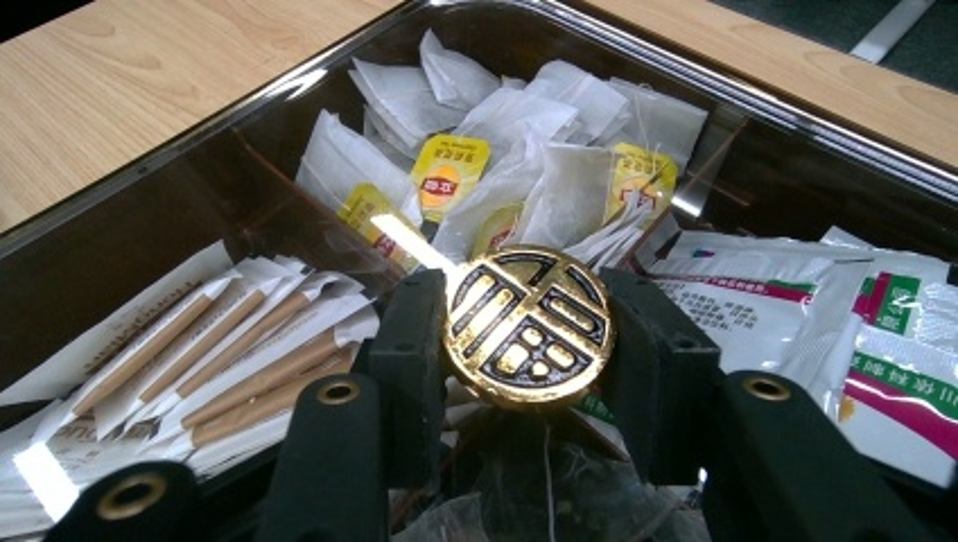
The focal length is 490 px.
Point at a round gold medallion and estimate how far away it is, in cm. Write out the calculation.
Location: (529, 333)
Endpoints: (446, 327), (611, 327)
Apparent size = 611 - 446 = 165 px
Real size ≈ 3.0 cm
Distance from the camera = focal length × real size / apparent size = 490 × 3.0 / 165 = 8.9 cm
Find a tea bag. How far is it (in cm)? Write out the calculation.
Location: (464, 84)
Endpoints: (420, 56), (481, 99)
Apparent size = √((481 - 420)² + (99 - 56)²) = 75 px
Real size ≈ 3.1 cm
Distance from the camera = focal length × real size / apparent size = 490 × 3.1 / 75 = 20.3 cm
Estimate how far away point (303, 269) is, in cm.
16.0
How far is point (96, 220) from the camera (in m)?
0.141
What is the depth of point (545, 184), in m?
0.153
